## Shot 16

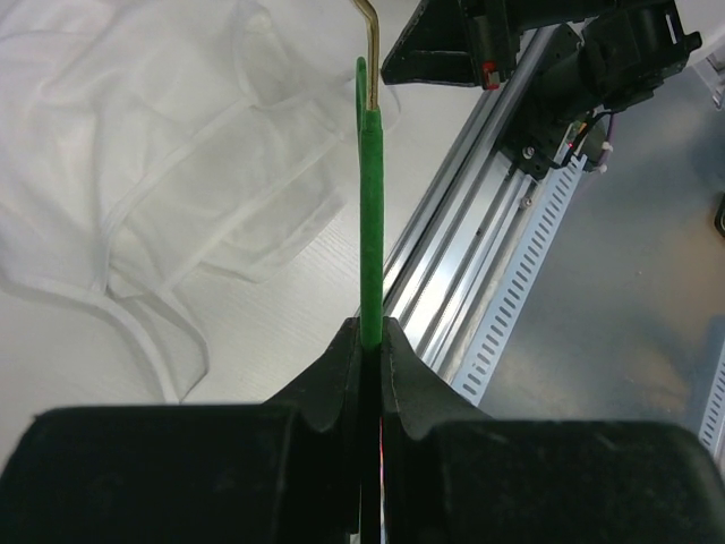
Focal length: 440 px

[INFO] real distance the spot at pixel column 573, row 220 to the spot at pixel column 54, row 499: 55.0 centimetres
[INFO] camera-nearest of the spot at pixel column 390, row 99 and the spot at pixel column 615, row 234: The spot at pixel column 390, row 99
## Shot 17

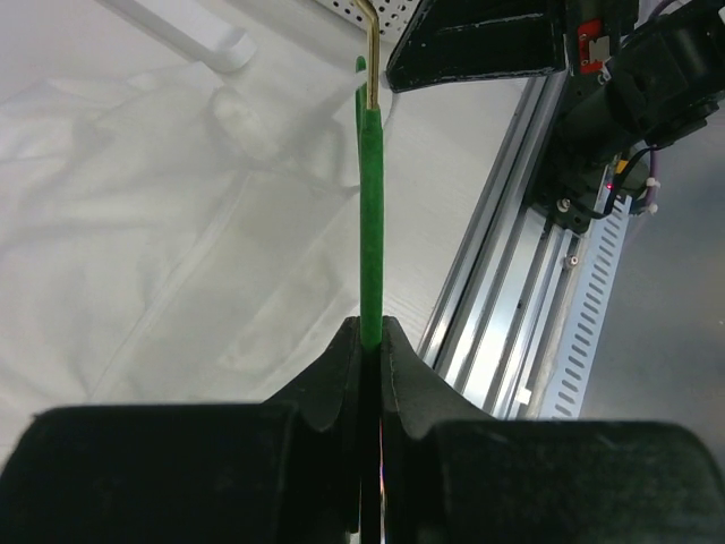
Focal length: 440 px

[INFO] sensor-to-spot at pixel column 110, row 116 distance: 29.9 centimetres
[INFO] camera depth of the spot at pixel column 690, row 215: 48.5 centimetres
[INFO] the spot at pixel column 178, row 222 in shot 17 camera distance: 29.8 centimetres
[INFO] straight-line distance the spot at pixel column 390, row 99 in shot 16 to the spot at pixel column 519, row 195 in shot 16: 17.4 centimetres
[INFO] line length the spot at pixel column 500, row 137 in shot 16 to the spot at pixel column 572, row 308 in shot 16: 20.7 centimetres
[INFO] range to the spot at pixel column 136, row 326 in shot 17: 27.5 centimetres
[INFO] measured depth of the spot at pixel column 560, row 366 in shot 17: 37.9 centimetres
